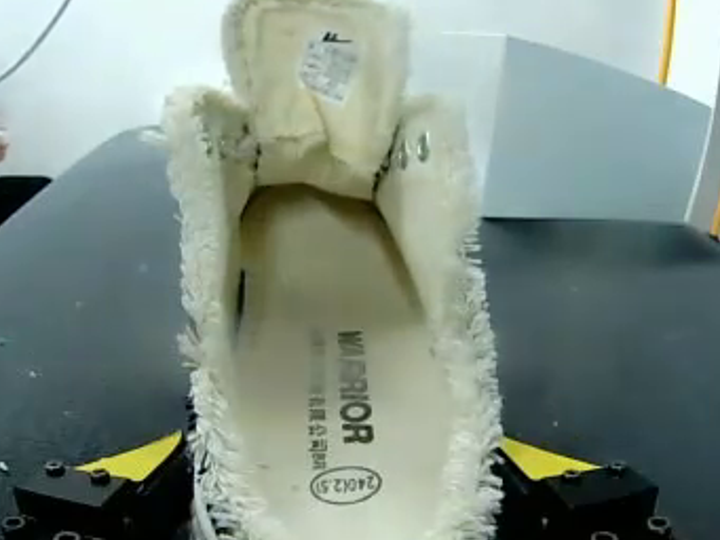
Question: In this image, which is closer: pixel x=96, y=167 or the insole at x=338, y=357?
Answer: The insole at x=338, y=357.

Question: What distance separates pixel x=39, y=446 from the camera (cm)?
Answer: 11 cm.

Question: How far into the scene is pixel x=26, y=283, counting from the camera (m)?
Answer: 0.20 m.

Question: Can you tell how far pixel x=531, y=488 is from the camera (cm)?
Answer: 8 cm.

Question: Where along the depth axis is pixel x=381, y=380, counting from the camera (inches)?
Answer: 5 in.

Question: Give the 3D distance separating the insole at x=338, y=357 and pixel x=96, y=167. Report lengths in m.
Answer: 0.40 m.

